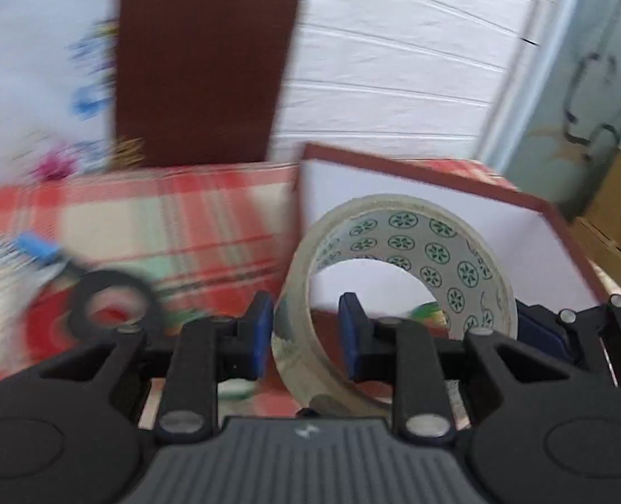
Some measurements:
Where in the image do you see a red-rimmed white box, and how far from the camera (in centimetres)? [429, 171], 37.0cm
